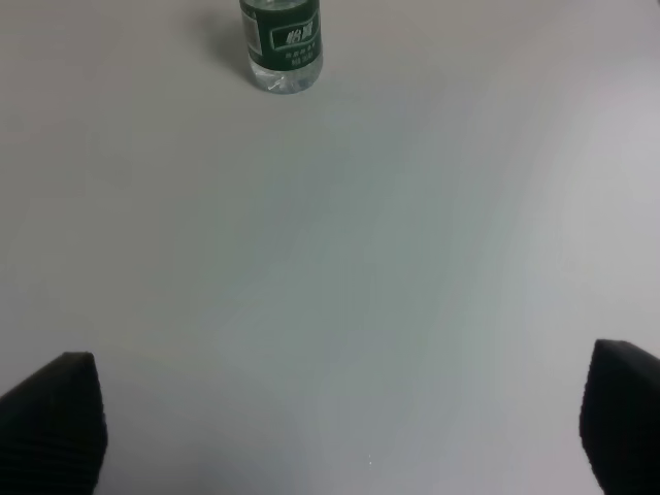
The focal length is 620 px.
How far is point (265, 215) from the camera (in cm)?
42.2
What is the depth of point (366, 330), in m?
0.367
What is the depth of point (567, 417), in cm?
33.2
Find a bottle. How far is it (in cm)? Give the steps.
Location: (281, 40)
Opposite edges: (246, 46), (322, 46)
Apparent size = 322 − 246 = 76 px
Actual size ≈ 5.8 cm
Distance from the camera = focal length × actual size / apparent size = 620 × 5.8 / 76 = 47.3 cm
